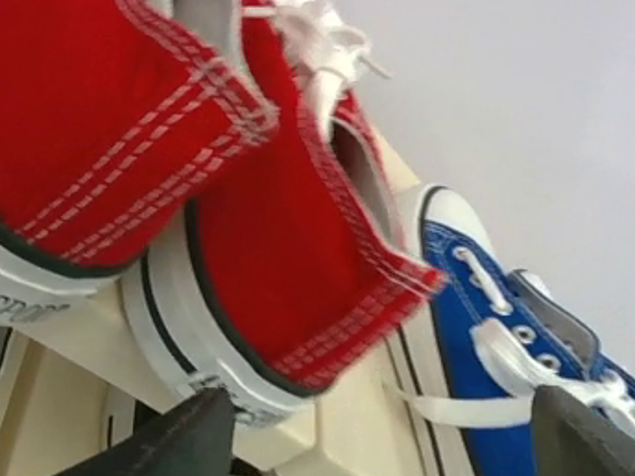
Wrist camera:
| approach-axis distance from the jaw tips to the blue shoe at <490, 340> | 9.1 centimeters |
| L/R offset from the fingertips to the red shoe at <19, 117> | 6.1 centimeters left |
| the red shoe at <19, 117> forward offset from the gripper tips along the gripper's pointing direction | 2.0 centimeters |
